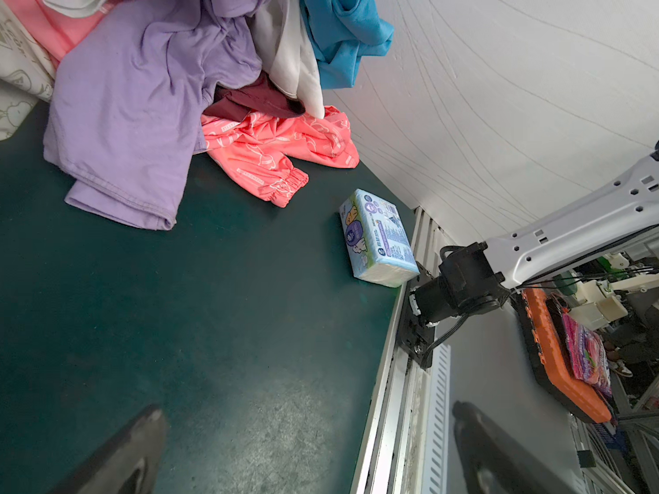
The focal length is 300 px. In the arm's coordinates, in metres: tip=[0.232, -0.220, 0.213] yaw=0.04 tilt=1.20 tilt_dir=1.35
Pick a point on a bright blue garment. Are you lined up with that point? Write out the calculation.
Bright blue garment: at (347, 30)
Going straight down, the gripper lands at: (163, 473)
Error right in the image ≈ 0.041 m
Error up in the image ≈ 0.356 m
Image right, in the arm's axes = (cos(yaw), sin(yaw)) = (cos(0.04), sin(0.04)) = (0.999, 0.040)
Image up, in the arm's axes = (-sin(yaw), cos(yaw)) = (-0.040, 0.999)
Move = error right × image right + error up × image up = 0.041 × (0.999, 0.040) + 0.356 × (-0.040, 0.999) = (0.027, 0.357) m
Goal = tip + move = (0.232, -0.220) + (0.027, 0.357) = (0.259, 0.137) m
Length of the move = √(0.027² + 0.357²) = 0.358 m
Lined up (within 0.02 m)? 0.358 ≥ 0.02, so no
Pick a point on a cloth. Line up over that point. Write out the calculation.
Cloth: at (250, 145)
Going straight down, the gripper lands at: (163, 473)
Error right in the image ≈ 0.011 m
Error up in the image ≈ 0.366 m
Image right, in the arm's axes = (cos(yaw), sin(yaw)) = (cos(0.04), sin(0.04)) = (0.999, 0.040)
Image up, in the arm's axes = (-sin(yaw), cos(yaw)) = (-0.040, 0.999)
Move = error right × image right + error up × image up = 0.011 × (0.999, 0.040) + 0.366 × (-0.040, 0.999) = (-0.004, 0.366) m
Goal = tip + move = (0.232, -0.220) + (-0.004, 0.366) = (0.228, 0.146) m
Length of the move = √((-0.004)² + 0.366²) = 0.366 m
Lined up before the move (within 0.02 m)? 0.366 ≥ 0.02, so no
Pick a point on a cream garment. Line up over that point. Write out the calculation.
Cream garment: at (277, 28)
Going straight down, the gripper lands at: (163, 473)
Error right in the image ≈ -0.021 m, ignoring height (the point only appears right of the landing spot because of the viewpoint)
Error up in the image ≈ 0.374 m
Image right, in the arm's axes = (cos(yaw), sin(yaw)) = (cos(0.04), sin(0.04)) = (0.999, 0.040)
Image up, in the arm's axes = (-sin(yaw), cos(yaw)) = (-0.040, 0.999)
Move = error right × image right + error up × image up = -0.021 × (0.999, 0.040) + 0.374 × (-0.040, 0.999) = (-0.036, 0.373) m
Goal = tip + move = (0.232, -0.220) + (-0.036, 0.373) = (0.196, 0.153) m
Length of the move = √((-0.036)² + 0.373²) = 0.375 m
Lined up before the move (within 0.02 m)? 0.375 ≥ 0.02, so no
